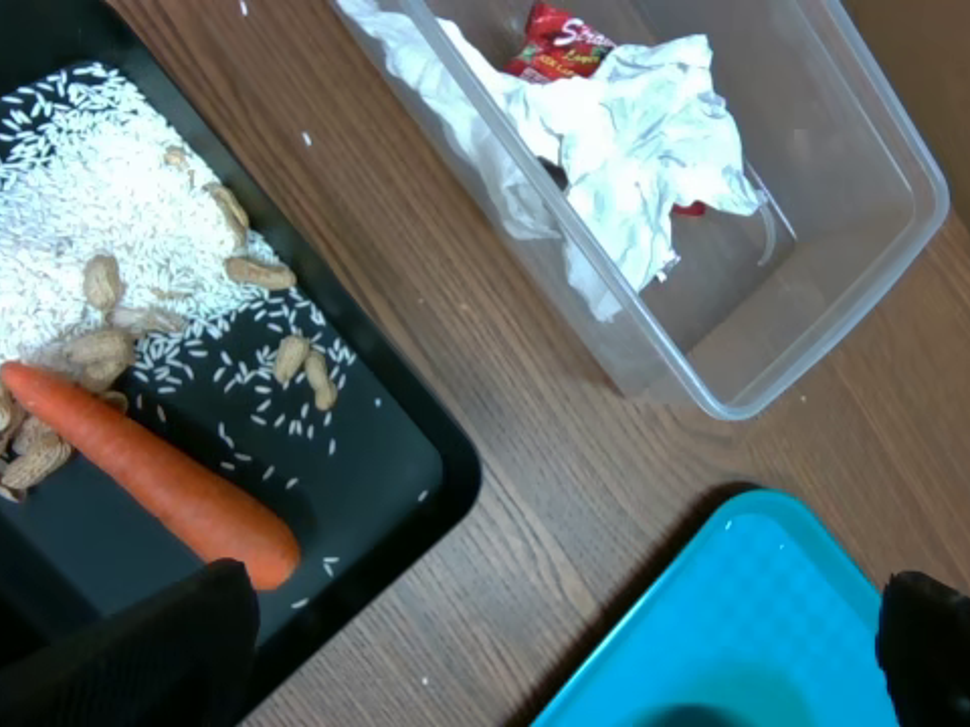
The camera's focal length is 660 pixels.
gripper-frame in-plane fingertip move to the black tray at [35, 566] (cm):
left: 21.7 and down: 11.6
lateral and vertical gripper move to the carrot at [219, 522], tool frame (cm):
left: 14.2 and down: 10.1
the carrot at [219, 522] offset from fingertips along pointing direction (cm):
13.8
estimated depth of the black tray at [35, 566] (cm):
26.3
